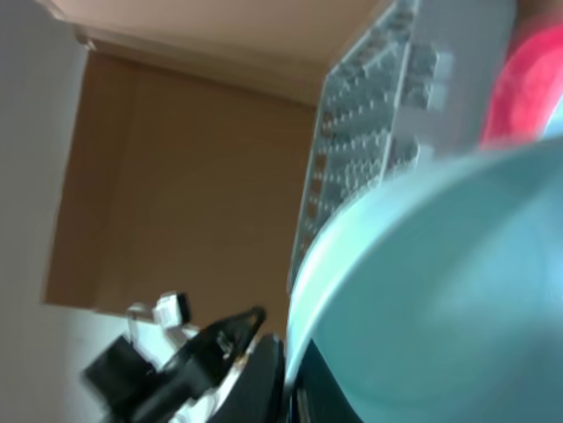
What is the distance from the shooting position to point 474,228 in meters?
0.11

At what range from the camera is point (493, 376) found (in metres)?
0.12

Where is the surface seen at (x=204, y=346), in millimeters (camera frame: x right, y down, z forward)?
(-90, 157, 446)

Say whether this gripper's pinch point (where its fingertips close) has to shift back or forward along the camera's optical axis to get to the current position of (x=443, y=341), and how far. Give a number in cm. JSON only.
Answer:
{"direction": "forward", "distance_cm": 2.7}

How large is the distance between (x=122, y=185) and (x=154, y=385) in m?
0.57

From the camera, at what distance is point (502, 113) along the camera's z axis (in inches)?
14.02

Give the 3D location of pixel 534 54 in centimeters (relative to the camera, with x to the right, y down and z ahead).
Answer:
(22.1, -13.7, 32.6)

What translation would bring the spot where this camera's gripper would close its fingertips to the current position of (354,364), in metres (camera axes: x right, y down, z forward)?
(0.023, 0.015, 0.027)

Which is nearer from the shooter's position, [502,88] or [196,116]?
[502,88]

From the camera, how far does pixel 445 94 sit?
0.38 meters

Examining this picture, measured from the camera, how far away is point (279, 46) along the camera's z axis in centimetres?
80.9

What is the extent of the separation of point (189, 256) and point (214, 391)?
21.76 inches

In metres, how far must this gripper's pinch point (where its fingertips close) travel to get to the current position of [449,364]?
0.06

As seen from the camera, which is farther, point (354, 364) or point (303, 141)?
point (303, 141)

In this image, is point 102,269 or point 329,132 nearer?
point 329,132

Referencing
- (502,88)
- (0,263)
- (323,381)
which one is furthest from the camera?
(0,263)

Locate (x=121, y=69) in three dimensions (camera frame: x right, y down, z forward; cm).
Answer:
(-38.3, -33.8, 91.0)

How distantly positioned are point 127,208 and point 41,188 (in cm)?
148.7

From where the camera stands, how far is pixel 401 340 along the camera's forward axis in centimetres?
12.3

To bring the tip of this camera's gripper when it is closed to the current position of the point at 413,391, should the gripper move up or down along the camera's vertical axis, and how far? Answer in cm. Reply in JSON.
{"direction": "down", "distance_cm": 2.4}

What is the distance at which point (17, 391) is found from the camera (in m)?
2.14

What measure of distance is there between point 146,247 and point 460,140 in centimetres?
78.2

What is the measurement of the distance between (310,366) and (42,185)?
7.894 ft

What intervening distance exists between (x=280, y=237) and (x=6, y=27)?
2072 mm

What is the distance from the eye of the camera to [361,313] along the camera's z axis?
0.12 meters

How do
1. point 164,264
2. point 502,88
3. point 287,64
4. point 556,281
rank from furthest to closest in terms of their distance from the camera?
point 164,264 → point 287,64 → point 502,88 → point 556,281

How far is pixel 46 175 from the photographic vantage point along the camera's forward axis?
208.3cm
